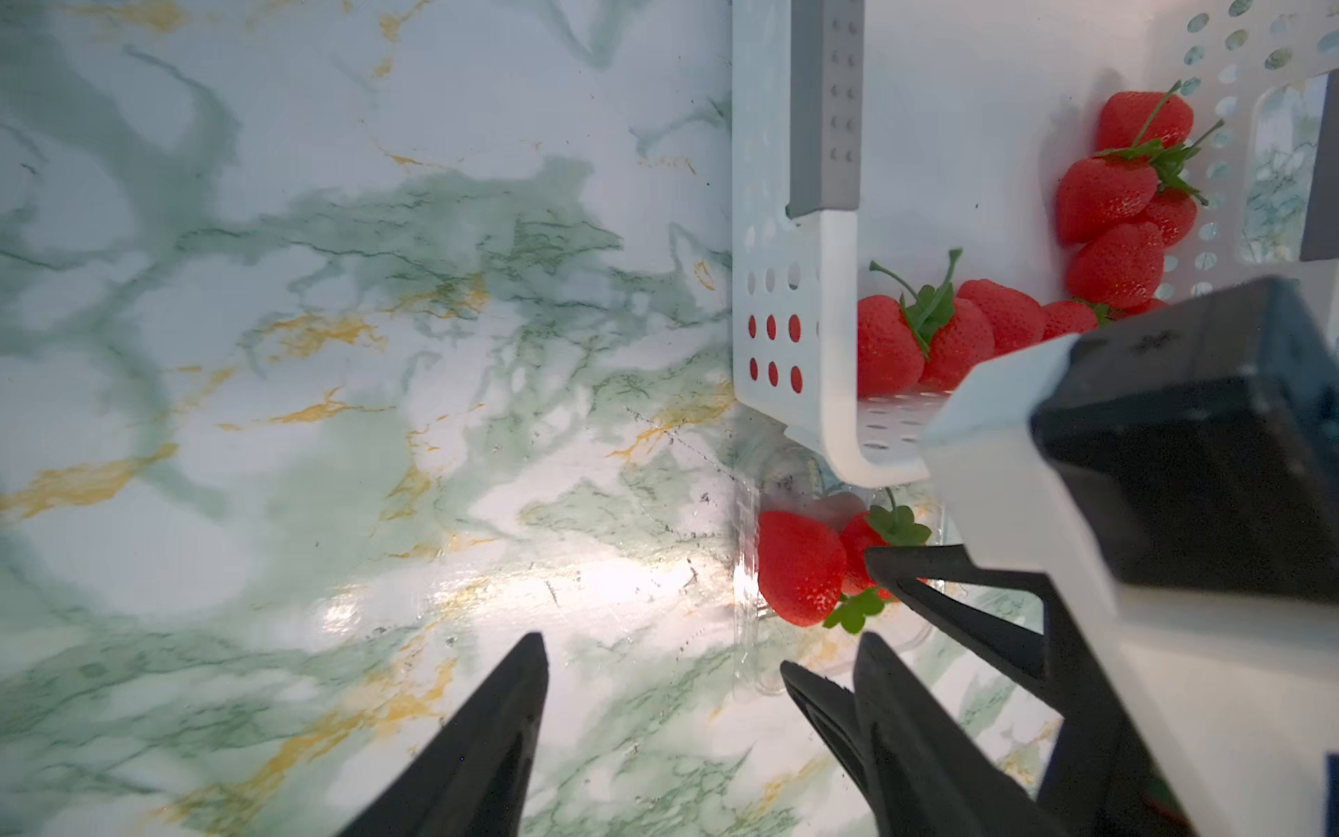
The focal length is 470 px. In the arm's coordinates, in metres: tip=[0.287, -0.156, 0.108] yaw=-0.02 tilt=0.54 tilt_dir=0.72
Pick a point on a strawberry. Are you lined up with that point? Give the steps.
Strawberry: at (1113, 274)
Going straight down, the gripper lands at: (590, 506)
Error right in the picture ~ 0.266 m
Error up in the picture ~ 0.089 m
Picture right, in the arm's axes = (cos(yaw), sin(yaw)) = (cos(-0.02), sin(-0.02)) = (1.000, -0.020)
Picture up, in the arm's axes = (-sin(yaw), cos(yaw)) = (0.020, 1.000)
Move = error right * picture right + error up * picture up = 0.266 * (1.000, -0.020) + 0.089 * (0.020, 1.000) = (0.268, 0.084) m
Goal = tip + move = (0.287, -0.156) + (0.268, 0.084) = (0.555, -0.072) m
Distance to move = sqrt(0.268**2 + 0.084**2) = 0.281 m
Lined up (within 0.02 m)? 0.281 >= 0.02, so no
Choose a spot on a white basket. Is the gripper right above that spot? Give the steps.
White basket: at (992, 79)
Going straight down, the gripper lands at: (590, 506)
Error right in the picture ~ 0.198 m
Error up in the picture ~ 0.177 m
Picture right, in the arm's axes = (cos(yaw), sin(yaw)) = (cos(-0.02), sin(-0.02)) = (1.000, -0.020)
Picture up, in the arm's axes = (-sin(yaw), cos(yaw)) = (0.020, 1.000)
Move = error right * picture right + error up * picture up = 0.198 * (1.000, -0.020) + 0.177 * (0.020, 1.000) = (0.202, 0.173) m
Goal = tip + move = (0.287, -0.156) + (0.202, 0.173) = (0.489, 0.017) m
Distance to move = sqrt(0.202**2 + 0.173**2) = 0.266 m
Lined up (within 0.02 m)? 0.266 >= 0.02, so no
